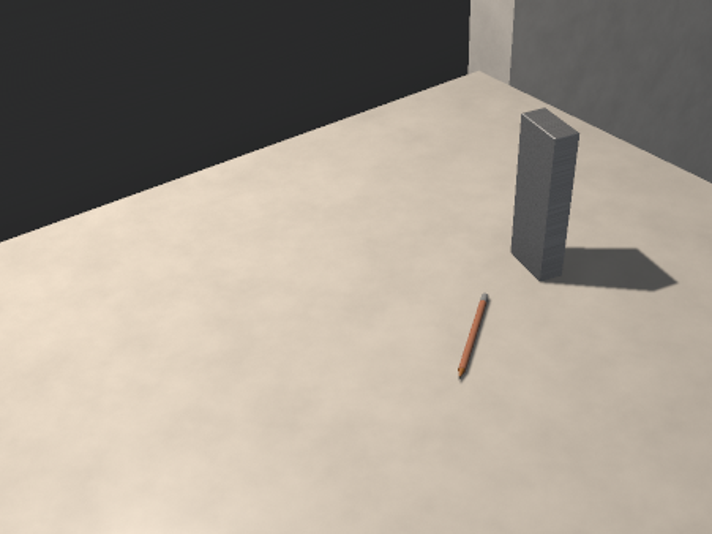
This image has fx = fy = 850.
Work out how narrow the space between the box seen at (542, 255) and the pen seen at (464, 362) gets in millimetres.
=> 62mm
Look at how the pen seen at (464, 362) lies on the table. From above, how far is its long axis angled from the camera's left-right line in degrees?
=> 72°
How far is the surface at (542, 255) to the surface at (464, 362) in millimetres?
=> 159mm
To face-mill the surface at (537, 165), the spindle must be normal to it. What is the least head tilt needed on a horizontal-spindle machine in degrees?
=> 0°
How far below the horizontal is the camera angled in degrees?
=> 36°
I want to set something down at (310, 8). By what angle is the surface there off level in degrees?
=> 90°
